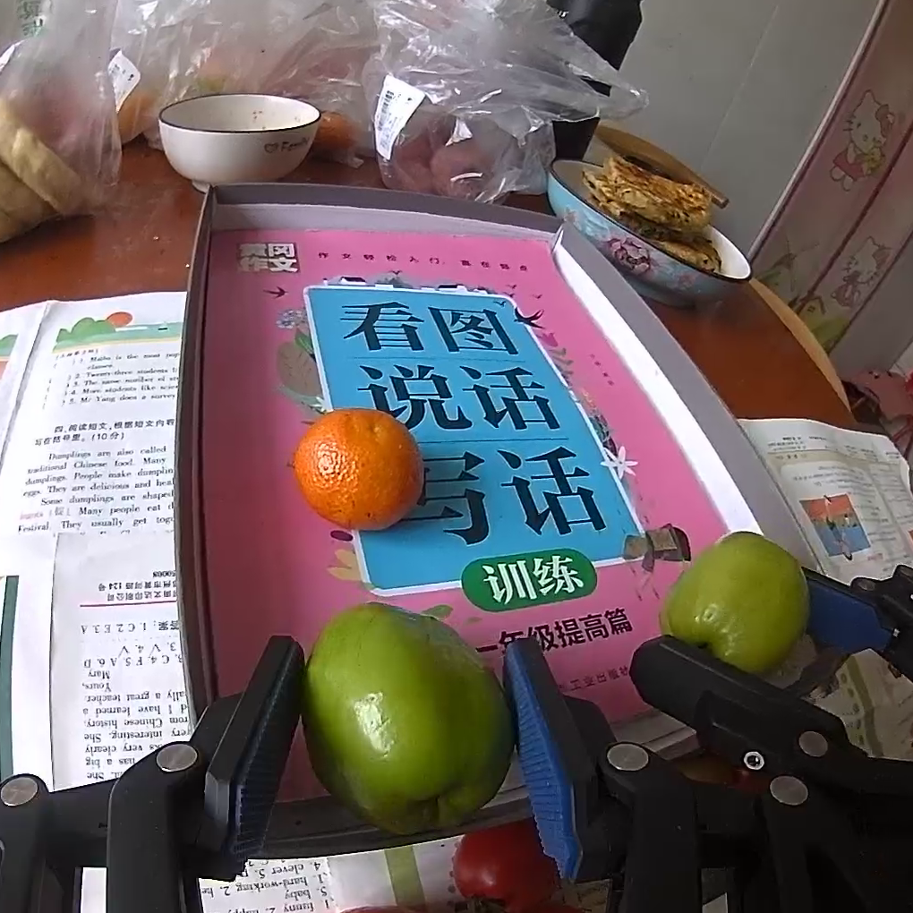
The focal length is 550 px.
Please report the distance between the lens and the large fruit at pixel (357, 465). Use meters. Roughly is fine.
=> 0.16 meters
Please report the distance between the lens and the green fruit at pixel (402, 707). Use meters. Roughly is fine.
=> 0.09 meters
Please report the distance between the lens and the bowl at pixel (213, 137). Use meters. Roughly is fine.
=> 0.27 meters
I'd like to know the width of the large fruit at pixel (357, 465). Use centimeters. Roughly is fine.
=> 4 centimeters
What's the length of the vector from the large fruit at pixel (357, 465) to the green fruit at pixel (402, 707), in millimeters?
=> 80 millimeters
